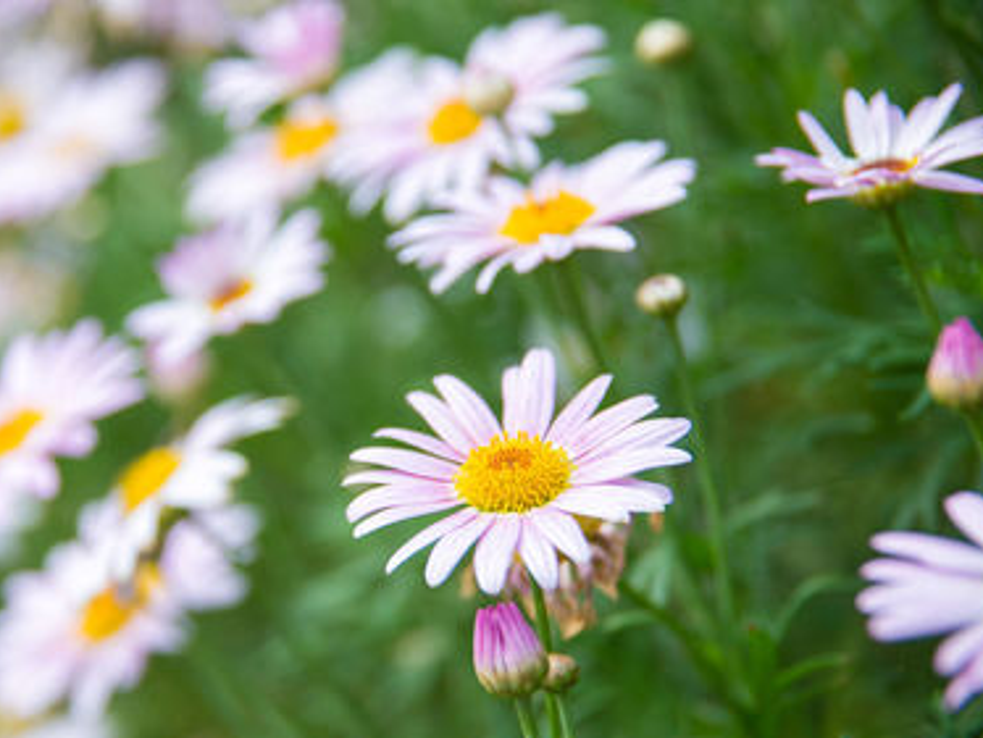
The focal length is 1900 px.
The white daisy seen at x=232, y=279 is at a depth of 0.39 m.
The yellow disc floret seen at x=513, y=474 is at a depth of 0.27 m.
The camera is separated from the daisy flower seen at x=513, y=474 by 0.27 m.
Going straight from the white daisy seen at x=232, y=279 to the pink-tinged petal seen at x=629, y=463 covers 0.15 m.
